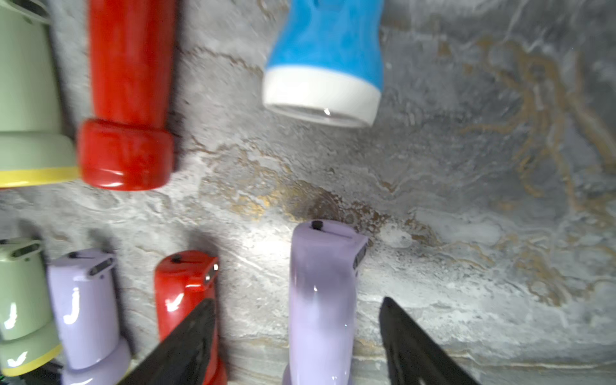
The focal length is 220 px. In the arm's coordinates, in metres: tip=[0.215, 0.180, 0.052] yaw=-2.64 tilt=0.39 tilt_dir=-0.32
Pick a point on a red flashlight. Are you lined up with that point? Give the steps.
Red flashlight: at (125, 143)
Where the gripper would land: (304, 299)
Offset right in the image ≈ -0.106 m
Offset up in the image ≈ 0.067 m
Image right, in the arm's axes = (cos(yaw), sin(yaw)) = (cos(-2.64), sin(-2.64)) = (-0.877, -0.481)
Image up, in the arm's axes = (-sin(yaw), cos(yaw)) = (0.481, -0.877)
Move = offset right × image right + offset up × image up = -0.106 × (-0.877, -0.481) + 0.067 × (0.481, -0.877) = (0.125, -0.008) m
New position = tip + move = (0.215, 0.180) + (0.125, -0.008) = (0.340, 0.172) m
Distance to move = √(0.125² + (-0.008)²) = 0.125 m
Lined up (within 0.02 m)? 0.125 ≥ 0.02, so no
